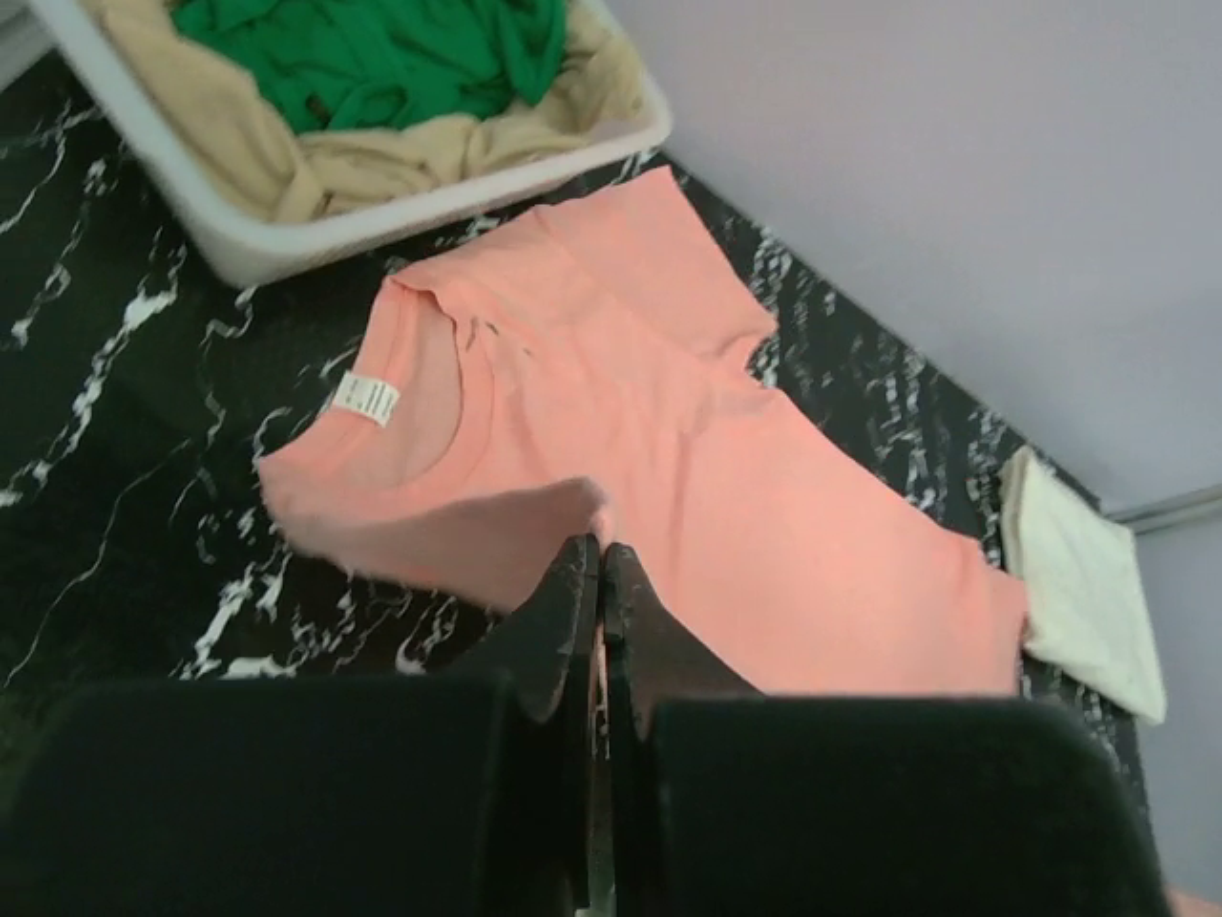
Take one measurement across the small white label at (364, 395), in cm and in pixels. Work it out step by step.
Physical size ≈ 3.2 cm
Opposite edges: (340, 386), (393, 407)
Size in the image = √((393 - 340)² + (407 - 386)²) = 57 px
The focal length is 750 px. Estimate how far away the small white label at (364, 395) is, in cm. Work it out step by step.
Depth = focal length · physical size / size in the image = 750 · 3.2 / 57 = 42.1 cm
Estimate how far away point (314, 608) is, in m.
0.380
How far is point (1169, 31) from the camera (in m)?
0.521
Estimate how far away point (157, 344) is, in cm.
38.1
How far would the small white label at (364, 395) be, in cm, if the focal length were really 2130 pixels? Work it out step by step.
Depth = focal length · physical size / size in the image = 2130 · 3.2 / 57 = 119.6 cm
